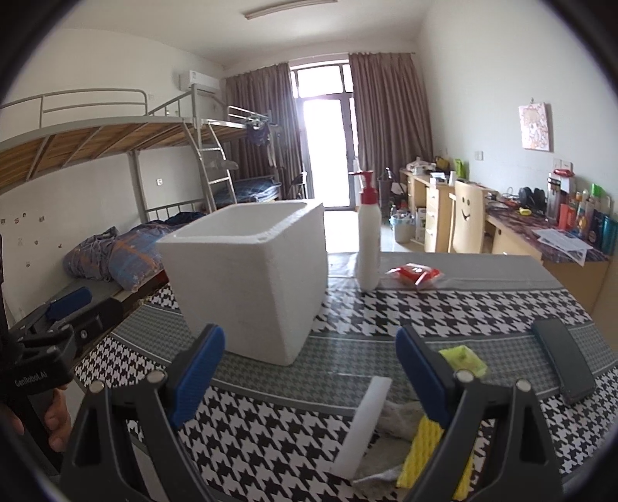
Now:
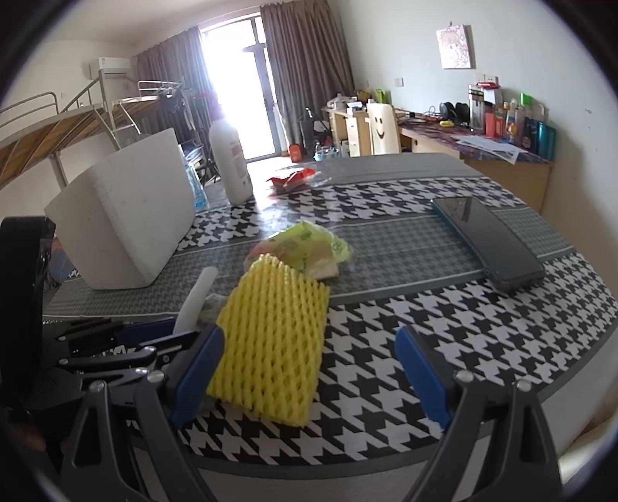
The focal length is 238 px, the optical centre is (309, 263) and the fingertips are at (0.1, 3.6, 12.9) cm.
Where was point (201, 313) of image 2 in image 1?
[379, 419]
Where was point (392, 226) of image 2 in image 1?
[505, 344]
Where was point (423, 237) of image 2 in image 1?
[526, 358]
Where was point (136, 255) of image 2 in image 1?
[288, 339]
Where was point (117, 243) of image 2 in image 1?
[274, 326]
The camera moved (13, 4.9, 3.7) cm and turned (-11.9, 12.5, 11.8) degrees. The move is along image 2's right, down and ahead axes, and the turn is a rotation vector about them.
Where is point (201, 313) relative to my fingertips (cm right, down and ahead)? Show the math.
Match in image 1: (379, 419)
Lens distortion: too large to triangulate
Depth by eye ≈ 16.7 cm
Right of the camera ≈ -8.4 cm
Down from the camera ≈ 3.9 cm
Offset = (right, down, depth) - fingertips = (-8.4, 3.9, 16.7) - (0.1, 3.6, 12.9) = (-8.5, 0.3, 3.8) cm
Is that point where the fingertips would close? no
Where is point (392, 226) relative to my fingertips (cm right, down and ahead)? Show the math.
Match in image 1: (505, 344)
Lens distortion: too large to triangulate
Depth by eye ≈ 25.6 cm
Right of the camera ≈ 9.4 cm
Down from the camera ≈ -4.2 cm
Offset = (right, down, depth) - fingertips = (9.4, -4.2, 25.6) - (0.1, 3.6, 12.9) = (9.3, -7.8, 12.7) cm
Is that point where the fingertips would close? no
